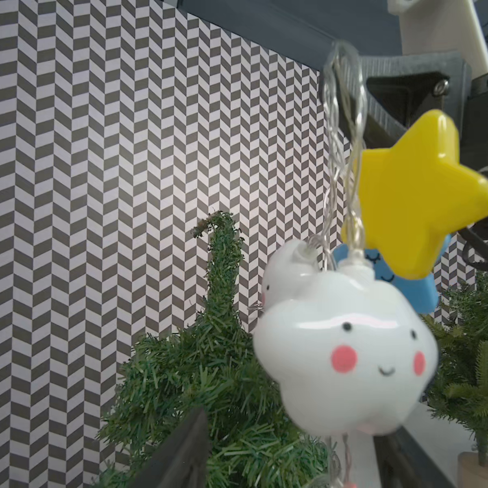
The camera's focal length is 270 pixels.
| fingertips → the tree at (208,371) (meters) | 0.15 |
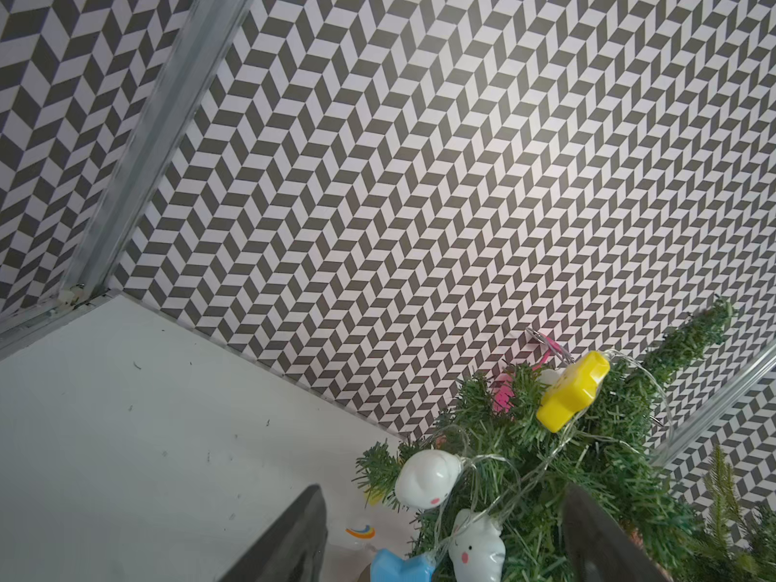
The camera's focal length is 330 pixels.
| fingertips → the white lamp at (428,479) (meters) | 0.11 |
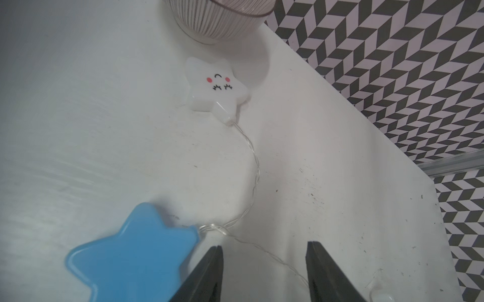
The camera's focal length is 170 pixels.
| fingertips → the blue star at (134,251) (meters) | 0.06 |
